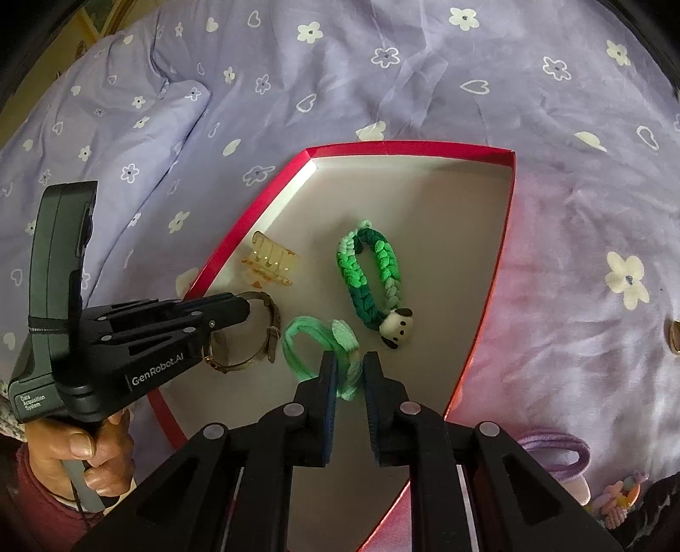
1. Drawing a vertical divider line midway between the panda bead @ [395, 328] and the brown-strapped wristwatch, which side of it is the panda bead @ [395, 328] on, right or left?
right
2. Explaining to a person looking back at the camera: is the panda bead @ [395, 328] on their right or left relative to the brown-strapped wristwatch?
left
